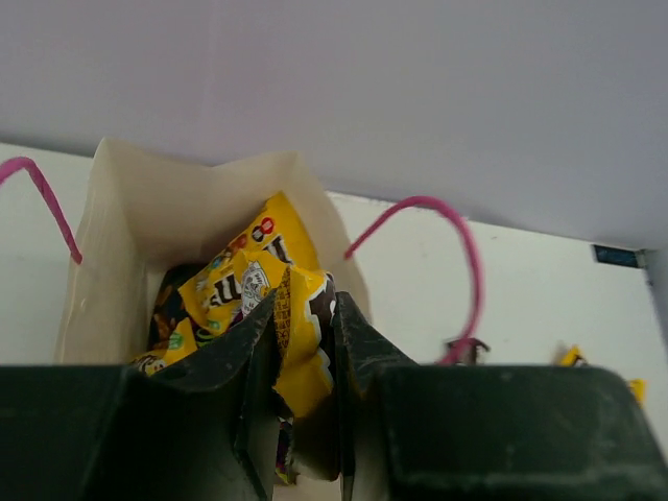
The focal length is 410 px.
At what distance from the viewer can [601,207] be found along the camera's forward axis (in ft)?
1.965

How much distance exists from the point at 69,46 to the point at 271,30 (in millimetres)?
177

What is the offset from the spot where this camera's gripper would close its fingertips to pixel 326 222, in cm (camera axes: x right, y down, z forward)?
(0.5, -3.6, 10.5)

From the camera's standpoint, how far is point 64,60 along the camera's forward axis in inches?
14.20

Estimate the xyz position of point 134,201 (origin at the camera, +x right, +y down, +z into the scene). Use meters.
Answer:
(-0.129, -0.035, 0.275)

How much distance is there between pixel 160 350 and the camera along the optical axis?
358 mm

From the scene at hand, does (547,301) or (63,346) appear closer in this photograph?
(63,346)

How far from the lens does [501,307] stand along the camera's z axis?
59.1 cm

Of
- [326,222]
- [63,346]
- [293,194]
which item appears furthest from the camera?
[293,194]

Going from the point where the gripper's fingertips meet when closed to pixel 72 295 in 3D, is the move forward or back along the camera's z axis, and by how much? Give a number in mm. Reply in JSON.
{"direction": "forward", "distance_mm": 50}

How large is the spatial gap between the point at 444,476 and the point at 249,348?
6.7 cm

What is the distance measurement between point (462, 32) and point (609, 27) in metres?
0.115

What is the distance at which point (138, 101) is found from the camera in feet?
1.346

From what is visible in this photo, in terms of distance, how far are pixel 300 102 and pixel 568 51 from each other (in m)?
0.242

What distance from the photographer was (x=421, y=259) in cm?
57.6

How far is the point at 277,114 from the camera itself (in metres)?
0.427

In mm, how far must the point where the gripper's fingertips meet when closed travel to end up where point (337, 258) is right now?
109

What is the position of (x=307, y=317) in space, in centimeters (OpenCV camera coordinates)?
(-0.5, 1.7, 11.0)

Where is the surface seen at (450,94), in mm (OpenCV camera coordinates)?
(120, -155, 395)

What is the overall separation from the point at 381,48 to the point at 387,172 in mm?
196

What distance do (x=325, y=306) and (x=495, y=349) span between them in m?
0.520

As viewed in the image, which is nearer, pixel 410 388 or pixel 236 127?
pixel 410 388

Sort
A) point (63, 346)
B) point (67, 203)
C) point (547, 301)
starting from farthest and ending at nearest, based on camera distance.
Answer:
point (547, 301)
point (67, 203)
point (63, 346)

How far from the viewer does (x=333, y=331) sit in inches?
4.51

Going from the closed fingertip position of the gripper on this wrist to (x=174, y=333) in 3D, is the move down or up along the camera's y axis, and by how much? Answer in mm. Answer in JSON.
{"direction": "down", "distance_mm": 42}

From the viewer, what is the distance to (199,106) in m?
0.416

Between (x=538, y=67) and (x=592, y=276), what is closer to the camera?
(x=538, y=67)
